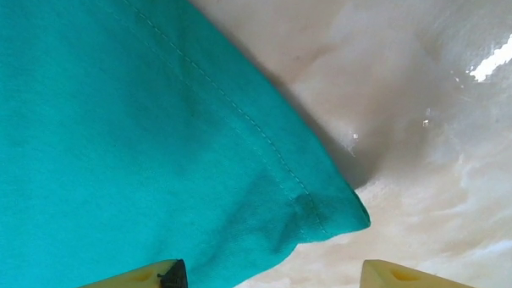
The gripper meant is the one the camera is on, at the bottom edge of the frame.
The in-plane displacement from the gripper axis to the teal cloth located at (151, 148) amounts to 4.3 cm to the left and 2.2 cm up.
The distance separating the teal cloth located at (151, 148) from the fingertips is 6.1 cm.
